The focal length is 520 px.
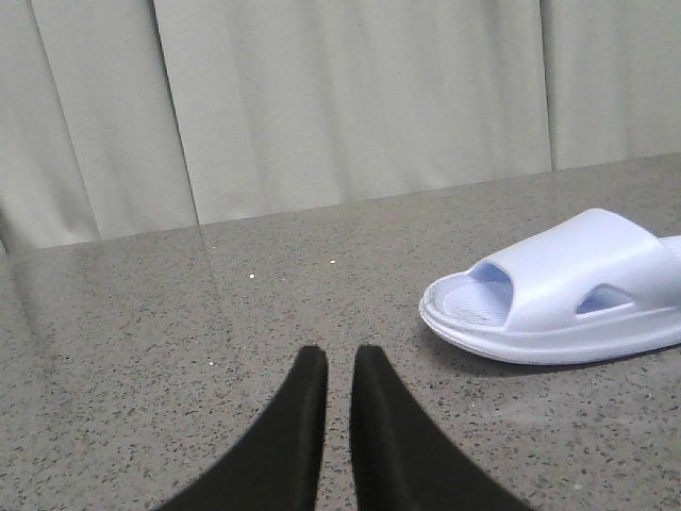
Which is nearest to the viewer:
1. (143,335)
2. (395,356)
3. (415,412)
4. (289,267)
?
(415,412)

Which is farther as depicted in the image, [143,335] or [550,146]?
[550,146]

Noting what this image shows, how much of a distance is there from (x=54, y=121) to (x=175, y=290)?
0.28 metres

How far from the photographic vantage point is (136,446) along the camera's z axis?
0.887ft

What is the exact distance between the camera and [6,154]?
1.998ft

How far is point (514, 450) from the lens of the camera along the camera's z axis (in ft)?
0.75

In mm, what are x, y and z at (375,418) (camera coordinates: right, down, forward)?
(5, 29, 84)

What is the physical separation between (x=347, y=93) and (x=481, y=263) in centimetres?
35.3

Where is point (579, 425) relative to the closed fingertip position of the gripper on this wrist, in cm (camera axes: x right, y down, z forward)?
(10.7, 5.3, 12.2)

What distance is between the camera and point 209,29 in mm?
561

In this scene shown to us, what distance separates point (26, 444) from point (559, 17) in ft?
2.04

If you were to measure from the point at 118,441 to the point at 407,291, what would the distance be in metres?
0.21

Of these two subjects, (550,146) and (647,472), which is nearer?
(647,472)

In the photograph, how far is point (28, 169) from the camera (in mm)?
615

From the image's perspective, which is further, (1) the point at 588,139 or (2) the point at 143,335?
(1) the point at 588,139

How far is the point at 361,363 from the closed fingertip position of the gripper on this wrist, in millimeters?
17

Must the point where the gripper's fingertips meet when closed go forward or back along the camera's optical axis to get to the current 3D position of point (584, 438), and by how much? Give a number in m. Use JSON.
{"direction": "forward", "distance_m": 0.114}

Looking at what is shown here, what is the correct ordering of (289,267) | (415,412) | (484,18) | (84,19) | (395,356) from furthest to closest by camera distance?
(484,18) > (84,19) > (289,267) > (395,356) > (415,412)

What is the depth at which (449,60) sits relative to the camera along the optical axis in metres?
0.60

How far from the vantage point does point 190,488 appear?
0.07m

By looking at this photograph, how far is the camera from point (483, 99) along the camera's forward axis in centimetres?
62.3

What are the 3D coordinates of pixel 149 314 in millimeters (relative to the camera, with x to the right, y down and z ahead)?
(-153, 64, 420)

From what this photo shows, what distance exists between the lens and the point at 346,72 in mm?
617

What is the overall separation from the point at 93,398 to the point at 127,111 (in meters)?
0.37

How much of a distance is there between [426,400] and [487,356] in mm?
40

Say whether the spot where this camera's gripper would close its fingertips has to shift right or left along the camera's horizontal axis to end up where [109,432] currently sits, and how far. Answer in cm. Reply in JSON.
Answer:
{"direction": "left", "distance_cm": 12.4}

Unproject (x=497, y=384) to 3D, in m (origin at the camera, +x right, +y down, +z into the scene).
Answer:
(0.081, 0.078, 0.273)
